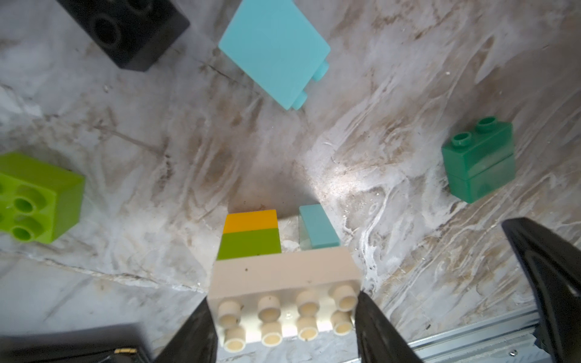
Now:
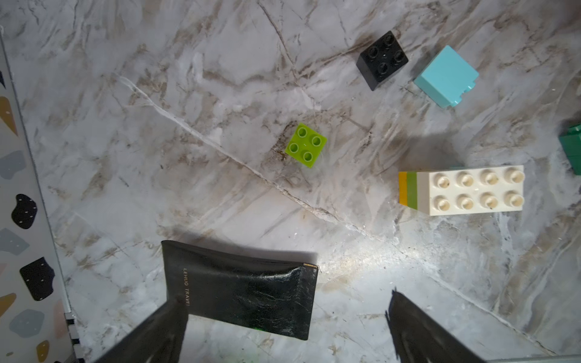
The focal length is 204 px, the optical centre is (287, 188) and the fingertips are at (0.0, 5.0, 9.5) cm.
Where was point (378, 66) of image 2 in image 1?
[94, 24]
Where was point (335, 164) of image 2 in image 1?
[121, 212]
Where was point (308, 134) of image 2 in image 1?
[3, 194]
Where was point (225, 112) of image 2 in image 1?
out of view
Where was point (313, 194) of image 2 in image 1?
[102, 257]
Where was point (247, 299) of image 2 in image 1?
out of view
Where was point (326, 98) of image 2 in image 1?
[42, 88]
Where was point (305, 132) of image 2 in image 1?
out of view
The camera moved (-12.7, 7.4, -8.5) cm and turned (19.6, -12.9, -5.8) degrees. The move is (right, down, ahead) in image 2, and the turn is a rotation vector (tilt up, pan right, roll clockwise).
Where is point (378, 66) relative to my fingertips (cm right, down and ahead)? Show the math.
Match in image 1: (94, 24)
Lens distortion: small
With the camera's turn undone = (94, 24) rotated by (-19.6, 12.9, 5.8) degrees = (198, 120)
Shift in x = 198 − 378 = -180 px
Pixels from centre = 198 − 287 = -89 px
Depth = (focal length × move right − pixels from centre × move ahead) / shift = (204 × (-12.7) − (-89) × (-8.5)) / (-180) = (-2590.8 − 756.5) / (-180) = -3347.3 / (-180) = 18.6 cm
Right of the camera ≈ 8.4 cm
Down from the camera ≈ -10.5 cm
From the fingertips = (right, down, depth) − fingertips = (8.4, -10.5, 18.6) − (0.0, 5.0, 9.5) = (8.4, -15.5, 9.1) cm
Between the fingers? no
